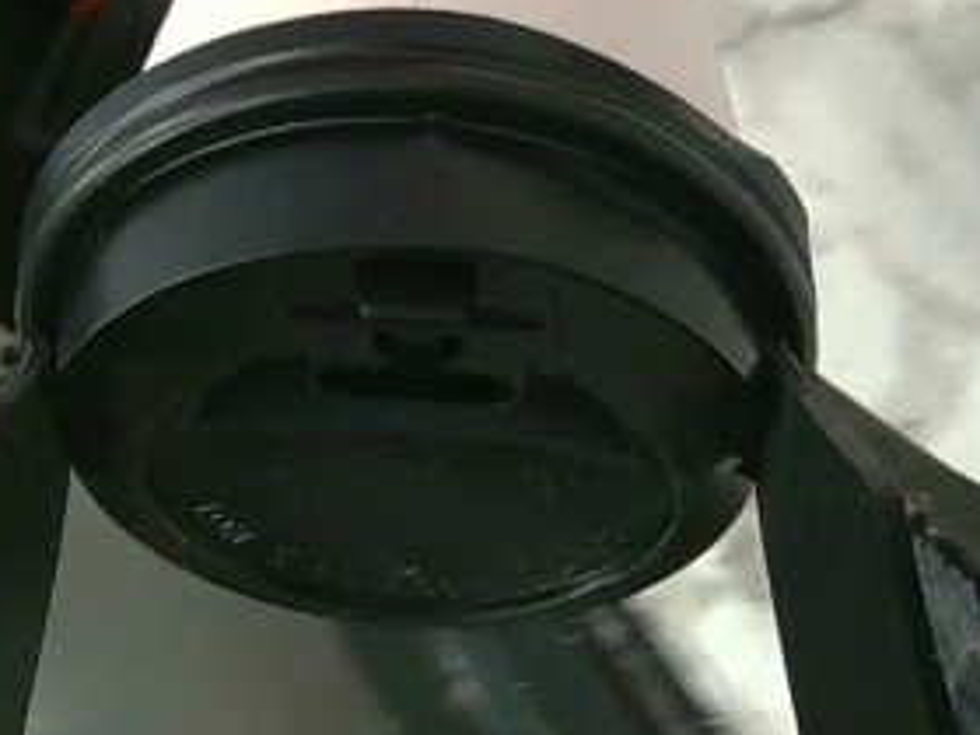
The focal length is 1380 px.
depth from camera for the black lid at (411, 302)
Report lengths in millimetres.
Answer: 121 millimetres
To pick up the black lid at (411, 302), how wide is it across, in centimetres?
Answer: 8.0 centimetres
